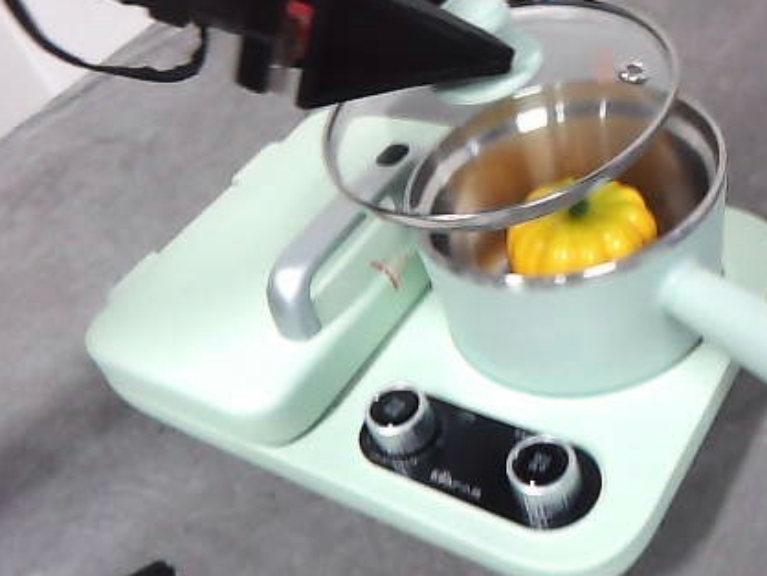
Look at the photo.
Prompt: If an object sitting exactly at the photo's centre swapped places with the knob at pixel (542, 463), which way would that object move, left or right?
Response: right

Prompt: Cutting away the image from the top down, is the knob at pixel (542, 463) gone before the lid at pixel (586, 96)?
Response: no

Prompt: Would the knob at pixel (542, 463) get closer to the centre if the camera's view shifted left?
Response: no

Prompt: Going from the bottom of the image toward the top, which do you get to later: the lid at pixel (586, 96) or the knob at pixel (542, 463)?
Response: the lid

